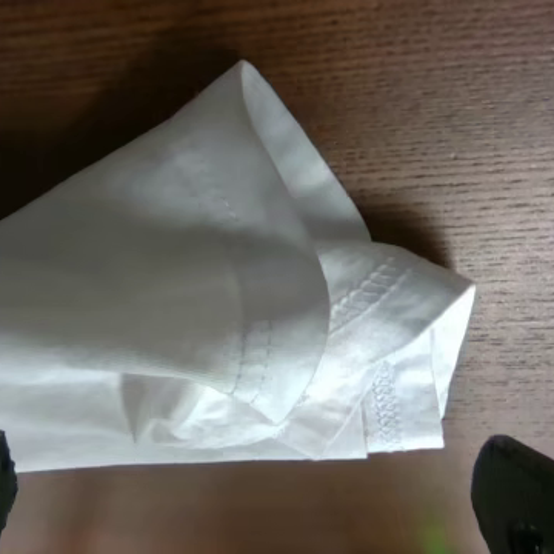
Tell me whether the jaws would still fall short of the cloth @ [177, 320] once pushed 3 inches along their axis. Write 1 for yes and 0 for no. 0
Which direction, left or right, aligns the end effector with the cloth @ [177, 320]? left
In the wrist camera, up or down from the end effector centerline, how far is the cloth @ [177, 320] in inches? 0.3 up
